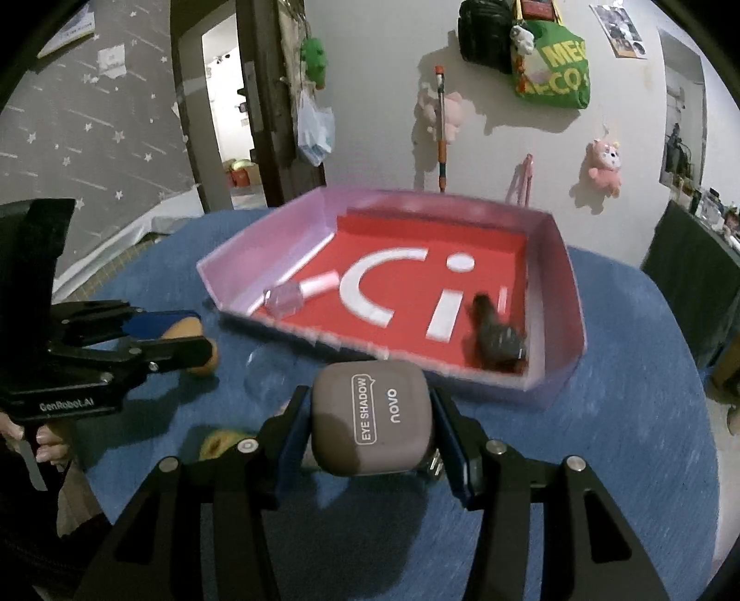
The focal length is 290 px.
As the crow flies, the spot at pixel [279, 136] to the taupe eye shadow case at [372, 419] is 899 millimeters.
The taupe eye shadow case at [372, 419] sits 101 millimeters from the camera.
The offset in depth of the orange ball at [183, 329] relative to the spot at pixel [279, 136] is -550 millimeters.
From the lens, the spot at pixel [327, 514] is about 135 millimeters away.
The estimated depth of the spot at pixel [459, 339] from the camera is 226 millimeters.
